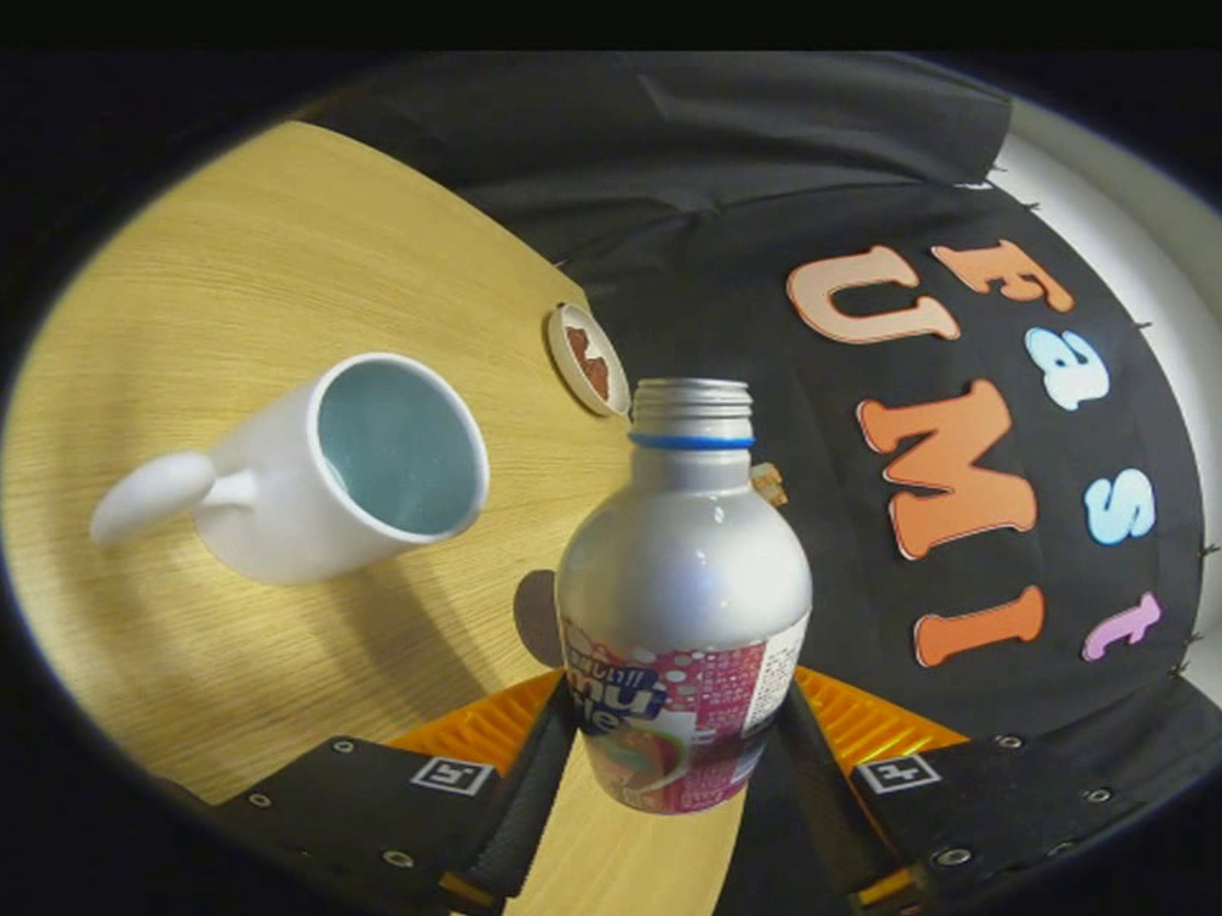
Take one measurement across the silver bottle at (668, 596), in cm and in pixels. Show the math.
Actual size: about 6.3 cm
Edges: (556, 596), (810, 596)
Apparent size = 810 - 556 = 254 px
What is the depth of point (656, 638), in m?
0.097
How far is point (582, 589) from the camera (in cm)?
10.5
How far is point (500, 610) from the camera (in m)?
0.300
